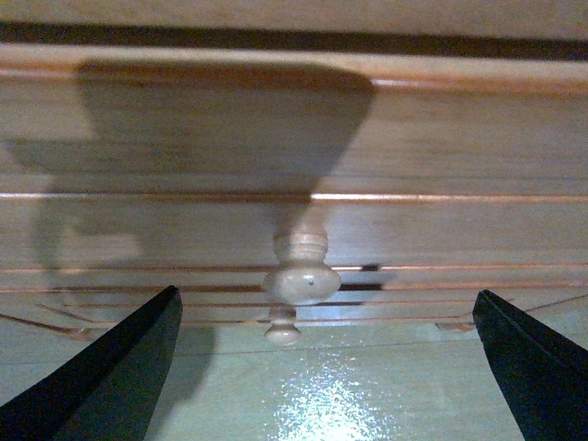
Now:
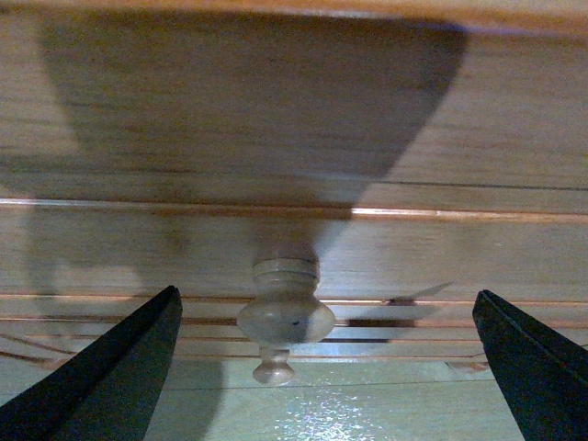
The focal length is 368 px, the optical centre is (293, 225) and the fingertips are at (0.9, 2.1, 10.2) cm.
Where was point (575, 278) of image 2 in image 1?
[536, 245]
